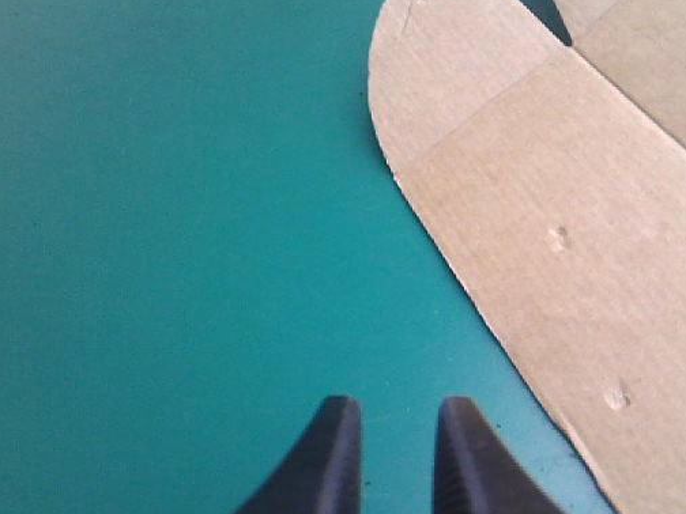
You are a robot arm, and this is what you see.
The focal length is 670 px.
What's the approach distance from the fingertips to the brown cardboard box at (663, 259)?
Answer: 142 mm
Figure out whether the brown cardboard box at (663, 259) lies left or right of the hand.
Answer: right
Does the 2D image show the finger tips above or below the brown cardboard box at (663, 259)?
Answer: below
